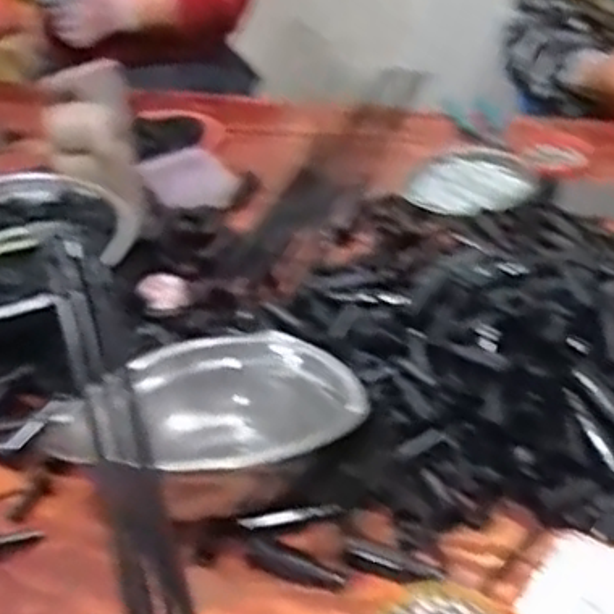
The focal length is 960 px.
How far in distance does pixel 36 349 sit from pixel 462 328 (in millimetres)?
362

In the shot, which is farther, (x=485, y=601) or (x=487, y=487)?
(x=487, y=487)

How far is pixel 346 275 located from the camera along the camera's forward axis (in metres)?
0.851

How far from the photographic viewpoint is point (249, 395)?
717 millimetres

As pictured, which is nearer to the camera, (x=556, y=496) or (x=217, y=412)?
(x=556, y=496)

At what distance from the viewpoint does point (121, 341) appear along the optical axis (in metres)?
0.843

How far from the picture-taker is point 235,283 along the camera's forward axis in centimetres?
90.7

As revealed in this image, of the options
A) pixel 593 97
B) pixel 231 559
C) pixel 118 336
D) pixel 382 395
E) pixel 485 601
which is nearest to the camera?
pixel 485 601

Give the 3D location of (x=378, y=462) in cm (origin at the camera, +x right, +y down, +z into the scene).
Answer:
(5.2, 11.2, 68.3)

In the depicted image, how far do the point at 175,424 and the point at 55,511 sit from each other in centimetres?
10.6

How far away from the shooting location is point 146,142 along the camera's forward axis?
1.183m

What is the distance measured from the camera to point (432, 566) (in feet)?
1.965

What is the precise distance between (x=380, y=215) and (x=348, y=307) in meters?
0.216

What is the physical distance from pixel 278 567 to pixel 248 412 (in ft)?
0.448

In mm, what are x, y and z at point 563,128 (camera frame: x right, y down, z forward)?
(302, -210, 1131)

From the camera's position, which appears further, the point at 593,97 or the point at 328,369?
the point at 593,97

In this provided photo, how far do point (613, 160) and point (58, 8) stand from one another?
844 mm

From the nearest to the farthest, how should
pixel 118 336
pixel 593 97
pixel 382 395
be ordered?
pixel 382 395 → pixel 118 336 → pixel 593 97

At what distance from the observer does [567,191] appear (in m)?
0.990

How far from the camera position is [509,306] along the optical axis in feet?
2.414

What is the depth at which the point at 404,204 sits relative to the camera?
1.007m

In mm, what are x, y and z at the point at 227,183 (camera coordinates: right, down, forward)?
(-92, -143, 1128)

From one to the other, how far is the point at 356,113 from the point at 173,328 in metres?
0.468
